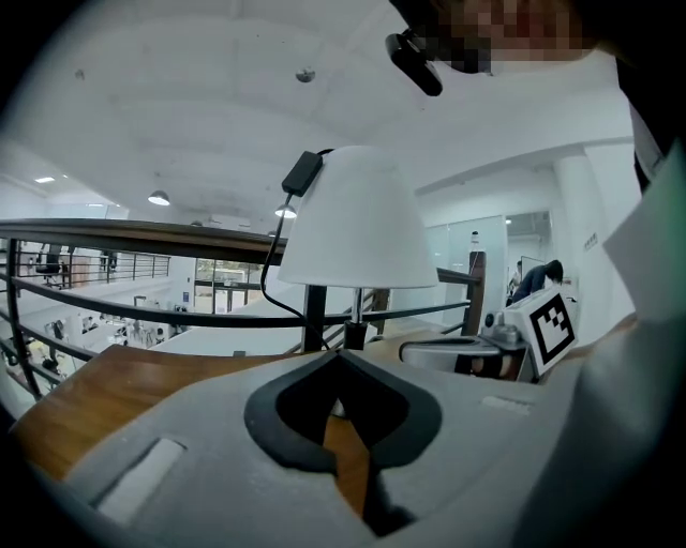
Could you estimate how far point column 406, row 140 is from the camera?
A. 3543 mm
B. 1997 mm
B
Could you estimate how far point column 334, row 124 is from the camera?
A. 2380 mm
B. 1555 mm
A
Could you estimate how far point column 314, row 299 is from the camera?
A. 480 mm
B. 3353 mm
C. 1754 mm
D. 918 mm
A
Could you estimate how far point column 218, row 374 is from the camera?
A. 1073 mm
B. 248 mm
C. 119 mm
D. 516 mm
B
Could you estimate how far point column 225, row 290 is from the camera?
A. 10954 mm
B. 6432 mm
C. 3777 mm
B
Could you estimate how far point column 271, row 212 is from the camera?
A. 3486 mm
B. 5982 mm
B
